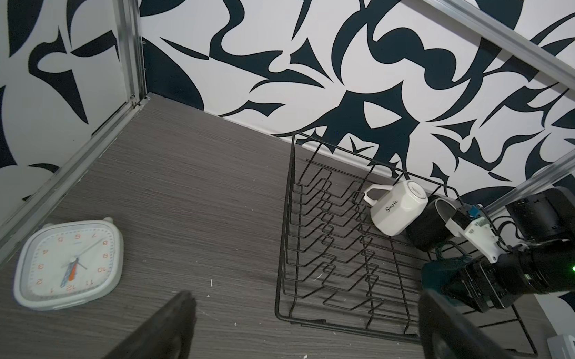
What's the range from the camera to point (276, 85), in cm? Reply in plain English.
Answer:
I'd say 57.7 centimetres.
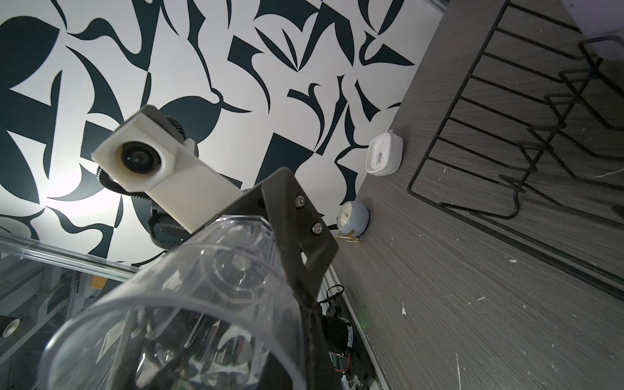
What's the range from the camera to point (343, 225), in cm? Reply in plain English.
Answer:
I'd say 56.8 centimetres.
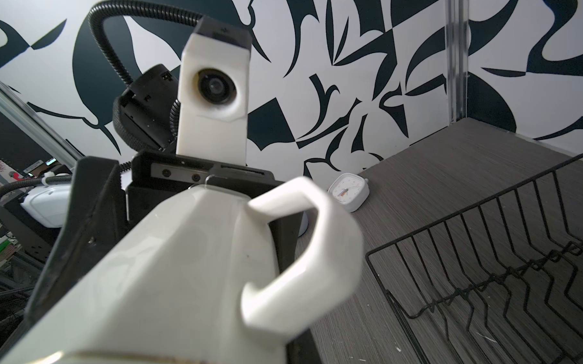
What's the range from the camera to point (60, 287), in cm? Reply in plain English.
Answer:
I'd say 7.7 centimetres.
